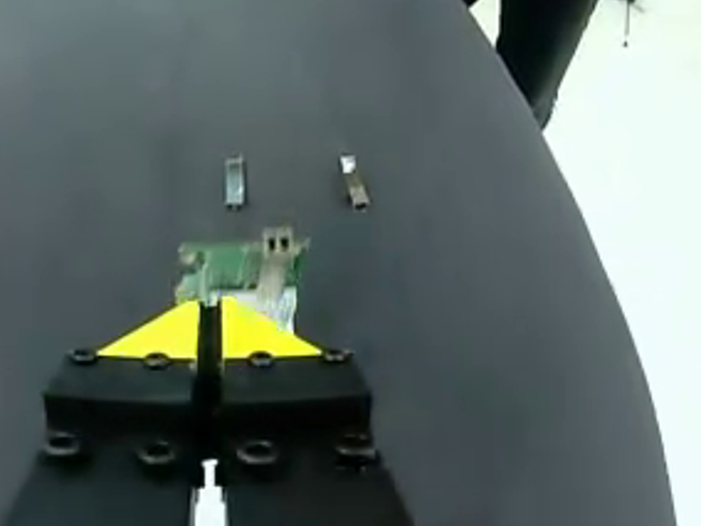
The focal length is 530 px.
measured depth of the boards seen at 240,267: 25.9 cm
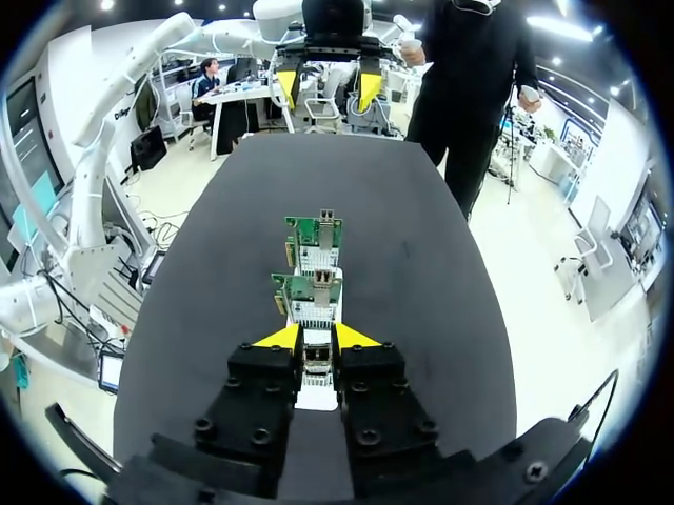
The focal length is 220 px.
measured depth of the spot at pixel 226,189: 53.1 cm
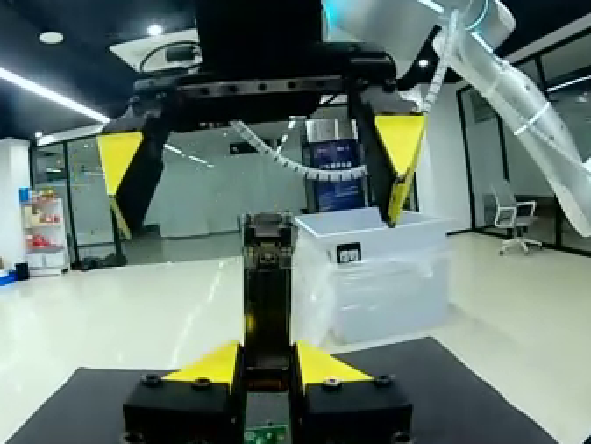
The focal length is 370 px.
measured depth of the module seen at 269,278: 10.3 cm
